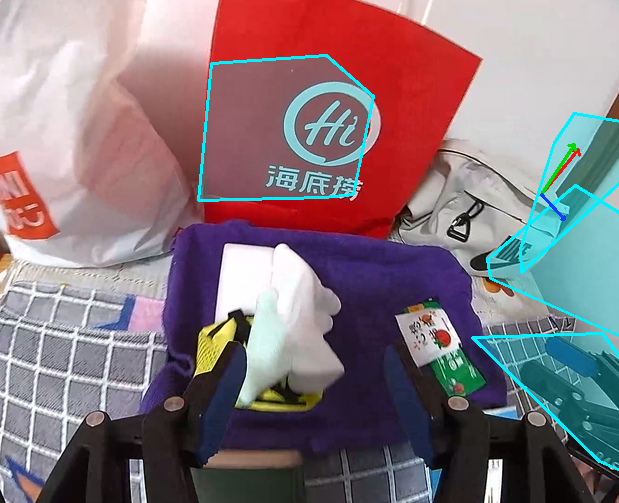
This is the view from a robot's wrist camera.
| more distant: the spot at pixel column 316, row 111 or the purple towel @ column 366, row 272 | The purple towel @ column 366, row 272. |
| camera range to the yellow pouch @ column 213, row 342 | 20.0 cm. |
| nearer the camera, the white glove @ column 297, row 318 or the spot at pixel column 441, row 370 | The white glove @ column 297, row 318. |
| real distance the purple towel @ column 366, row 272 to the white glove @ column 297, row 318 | 16.4 cm. |
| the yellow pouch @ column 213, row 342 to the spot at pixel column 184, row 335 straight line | 3.1 cm. |
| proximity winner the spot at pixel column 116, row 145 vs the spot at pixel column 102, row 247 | The spot at pixel column 116, row 145. |
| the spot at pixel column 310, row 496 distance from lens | 16.9 cm. |
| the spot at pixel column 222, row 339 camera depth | 20.1 cm. |
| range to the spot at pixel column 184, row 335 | 21.0 cm. |
